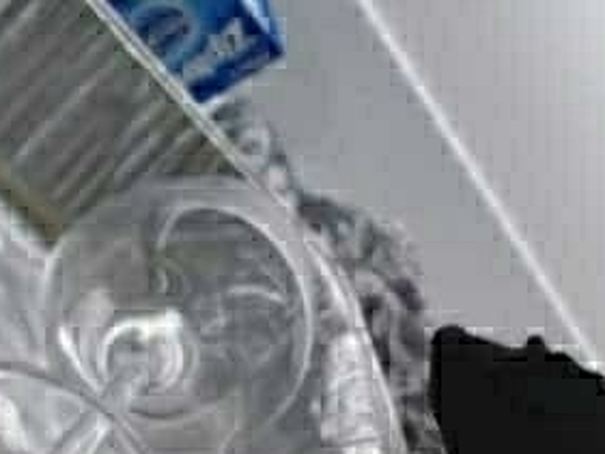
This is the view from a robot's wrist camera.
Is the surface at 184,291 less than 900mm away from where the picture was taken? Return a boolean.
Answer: true
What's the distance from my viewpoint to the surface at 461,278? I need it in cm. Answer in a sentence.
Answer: The camera sees the surface at 461,278 at a depth of 99.8cm.
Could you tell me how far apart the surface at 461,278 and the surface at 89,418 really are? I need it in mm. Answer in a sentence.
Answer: A string stretched from the surface at 461,278 to the surface at 89,418 would measure 633mm.
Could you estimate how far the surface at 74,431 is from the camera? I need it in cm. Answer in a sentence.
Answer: The distance between the lens and the surface at 74,431 is 37.7cm.
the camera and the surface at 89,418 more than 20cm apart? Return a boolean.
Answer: true
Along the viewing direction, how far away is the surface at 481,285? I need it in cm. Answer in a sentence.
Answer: The distance between the lens and the surface at 481,285 is 101.2cm.
